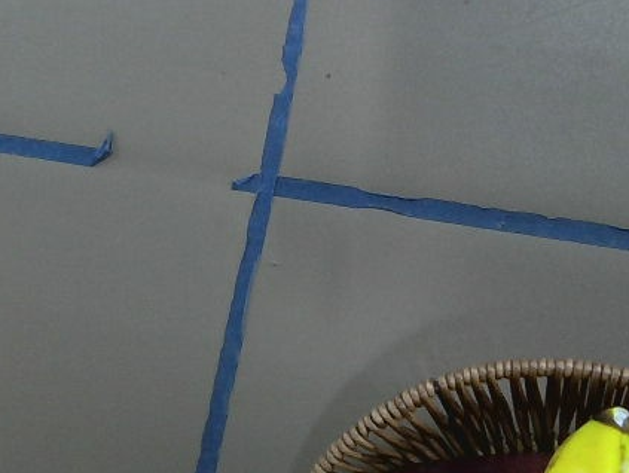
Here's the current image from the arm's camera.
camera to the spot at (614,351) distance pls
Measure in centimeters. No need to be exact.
29 centimeters.

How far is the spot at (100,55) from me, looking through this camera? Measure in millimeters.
368 millimeters.

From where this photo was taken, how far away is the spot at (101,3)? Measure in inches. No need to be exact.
15 inches.

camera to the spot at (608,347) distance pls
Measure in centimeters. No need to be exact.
29 centimeters.

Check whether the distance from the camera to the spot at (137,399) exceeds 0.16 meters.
Yes.

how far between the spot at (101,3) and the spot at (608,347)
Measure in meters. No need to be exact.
0.30 meters.

